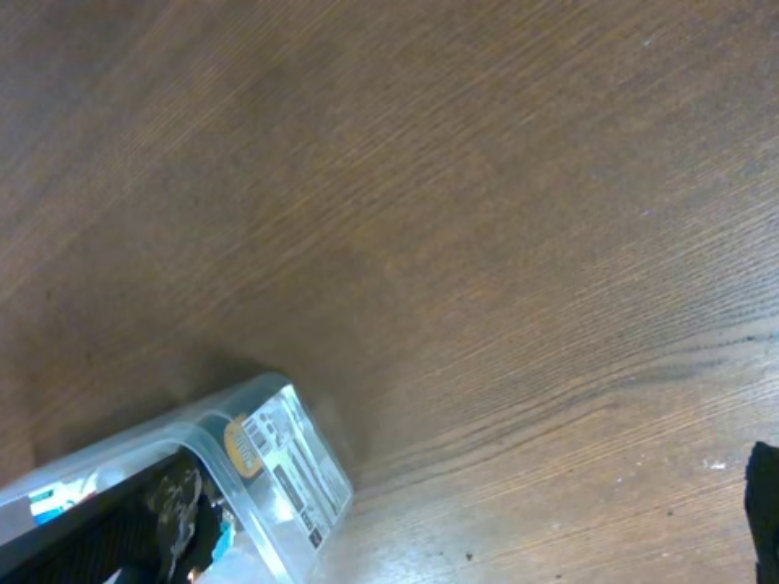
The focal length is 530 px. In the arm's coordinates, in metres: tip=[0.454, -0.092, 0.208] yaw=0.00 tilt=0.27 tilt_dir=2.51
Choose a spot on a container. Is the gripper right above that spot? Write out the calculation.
Container: at (247, 429)
Going straight down, the gripper lands at: (540, 254)
Error right in the picture ≈ -0.151 m
Error up in the picture ≈ -0.092 m
Picture right, in the arm's axes = (cos(yaw), sin(yaw)) = (cos(0.00), sin(0.00)) = (1.000, 0.000)
Picture up, in the arm's axes = (-sin(yaw), cos(yaw)) = (0.000, 1.000)
Move = error right × picture right + error up × picture up = -0.151 × (1.000, 0.000) + (-0.092) × (0.000, 1.000) = (-0.151, -0.092) m
Goal = tip + move = (0.454, -0.092) + (-0.151, -0.092) = (0.303, -0.184) m
Distance to move = √((-0.151)² + (-0.092)²) = 0.177 m
Lined up (within 0.02 m)? 0.177 ≥ 0.02, so no
